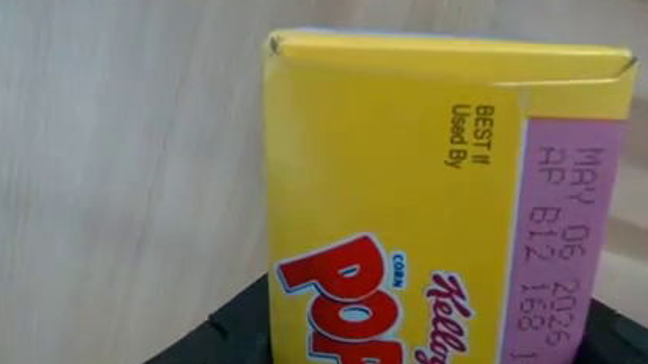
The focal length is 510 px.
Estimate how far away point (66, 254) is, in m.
0.218
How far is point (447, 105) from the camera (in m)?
0.059
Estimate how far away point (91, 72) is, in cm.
20.2
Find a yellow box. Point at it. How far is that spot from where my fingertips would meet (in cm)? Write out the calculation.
Where the fingertips would meet: at (402, 276), depth: about 10.9 cm
Yellow box: at (446, 135), depth: about 6.0 cm
Ahead = object depth - fingertip depth = 6.0 - 10.9 = -4.9 cm
Right of the fingertips: about 0.0 cm
Down from the fingertips: about -2.5 cm
Straight-line distance = sqrt(ahead^2 + right^2 + down^2) = sqrt((-4.9)^2 + 0.0^2 + (-2.5)^2) = 5.5 cm
